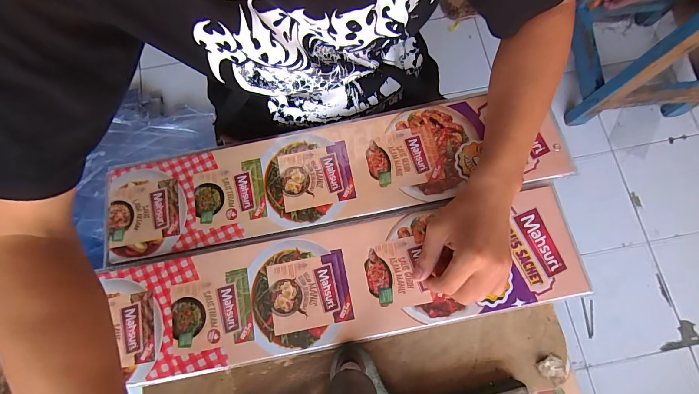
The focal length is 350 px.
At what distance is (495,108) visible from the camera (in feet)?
1.32

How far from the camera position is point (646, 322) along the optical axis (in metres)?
1.10

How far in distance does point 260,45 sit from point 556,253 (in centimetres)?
38.4

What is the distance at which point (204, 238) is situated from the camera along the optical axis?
16.74 inches

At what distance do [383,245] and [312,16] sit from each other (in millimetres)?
250

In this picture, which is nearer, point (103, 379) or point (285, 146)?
point (103, 379)

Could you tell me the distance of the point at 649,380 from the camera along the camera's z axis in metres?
1.18

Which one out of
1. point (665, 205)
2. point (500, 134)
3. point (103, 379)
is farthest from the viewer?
point (665, 205)

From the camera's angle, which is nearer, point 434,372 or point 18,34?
point 18,34

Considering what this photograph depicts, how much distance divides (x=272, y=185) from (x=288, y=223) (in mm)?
56

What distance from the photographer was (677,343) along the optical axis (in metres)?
1.11

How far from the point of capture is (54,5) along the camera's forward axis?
0.720 feet

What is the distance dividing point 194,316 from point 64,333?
133 mm

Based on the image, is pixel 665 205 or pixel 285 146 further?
pixel 665 205

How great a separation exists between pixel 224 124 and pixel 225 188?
13.6 cm

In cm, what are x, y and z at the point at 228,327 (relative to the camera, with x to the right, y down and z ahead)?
(-13.6, 14.6, 38.7)

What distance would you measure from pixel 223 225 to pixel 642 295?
134.8 centimetres

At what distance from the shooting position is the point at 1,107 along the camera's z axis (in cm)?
23.7

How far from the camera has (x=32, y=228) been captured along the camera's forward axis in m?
0.28

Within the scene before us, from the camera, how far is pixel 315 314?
1.272 ft

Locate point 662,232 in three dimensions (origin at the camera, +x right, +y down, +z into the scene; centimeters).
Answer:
(108.9, 12.4, 120.0)

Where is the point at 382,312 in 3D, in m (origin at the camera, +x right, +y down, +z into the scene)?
(0.037, 0.129, 0.387)

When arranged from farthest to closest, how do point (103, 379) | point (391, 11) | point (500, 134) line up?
1. point (500, 134)
2. point (391, 11)
3. point (103, 379)
